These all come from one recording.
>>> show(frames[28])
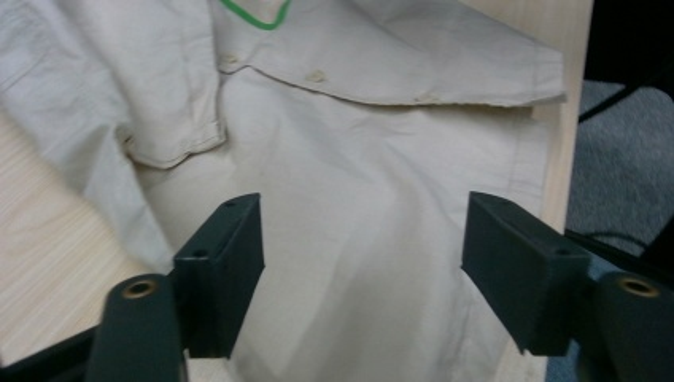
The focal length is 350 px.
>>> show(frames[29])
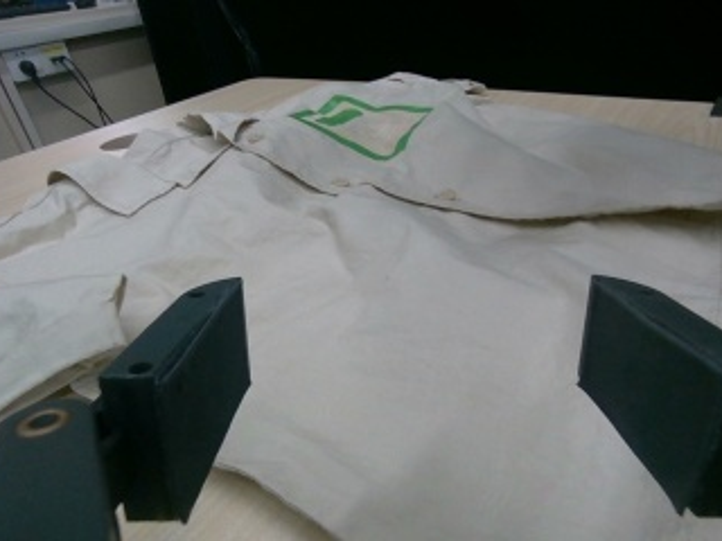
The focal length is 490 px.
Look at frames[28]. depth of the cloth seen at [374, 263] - 16.7cm
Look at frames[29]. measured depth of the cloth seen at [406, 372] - 18.1cm
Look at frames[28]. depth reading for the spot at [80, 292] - 16.2cm
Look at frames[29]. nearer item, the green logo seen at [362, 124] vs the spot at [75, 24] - The green logo seen at [362, 124]
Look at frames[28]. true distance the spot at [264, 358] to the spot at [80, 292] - 9.6cm
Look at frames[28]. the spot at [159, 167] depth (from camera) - 20.7cm
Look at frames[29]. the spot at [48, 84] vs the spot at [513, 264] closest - The spot at [513, 264]
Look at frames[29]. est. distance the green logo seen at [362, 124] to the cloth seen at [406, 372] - 30.8cm
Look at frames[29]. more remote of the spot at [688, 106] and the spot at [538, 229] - The spot at [688, 106]
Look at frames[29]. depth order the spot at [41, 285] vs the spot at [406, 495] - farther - The spot at [41, 285]
